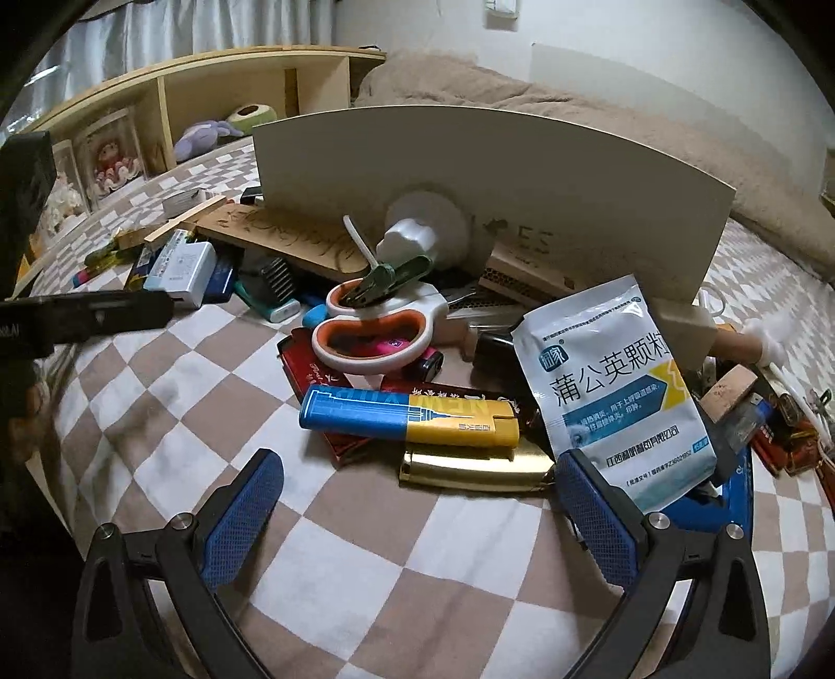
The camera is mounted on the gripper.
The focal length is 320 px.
If a cover slid in from the right edge of the image, would the white medicine sachet near (604, 378) be hidden before or after the blue-and-yellow lighter near (416, 418)?
Before
If every pixel's x is replaced by image width minus x, does the blue-and-yellow lighter near (416, 418) then sit to the left or right of the white medicine sachet near (604, 378)?
Right
